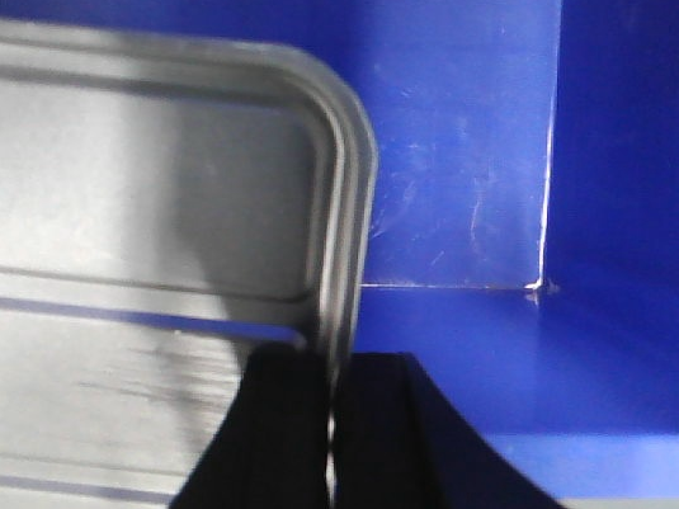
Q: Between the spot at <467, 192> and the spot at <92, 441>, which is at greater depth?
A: the spot at <467, 192>
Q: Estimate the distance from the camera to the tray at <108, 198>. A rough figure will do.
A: about 115mm
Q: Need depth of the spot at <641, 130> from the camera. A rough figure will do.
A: about 251mm
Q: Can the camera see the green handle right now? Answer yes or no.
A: no
